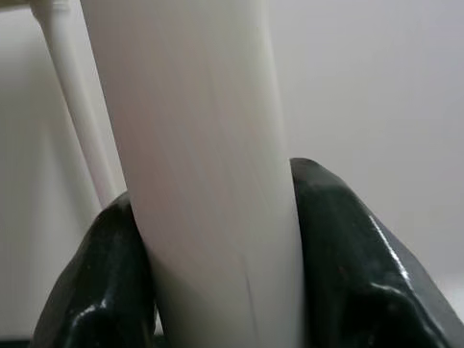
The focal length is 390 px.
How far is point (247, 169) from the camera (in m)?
0.062
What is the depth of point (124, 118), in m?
0.066
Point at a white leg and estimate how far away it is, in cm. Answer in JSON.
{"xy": [171, 2], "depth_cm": 5.8}
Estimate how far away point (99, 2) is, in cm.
6.3
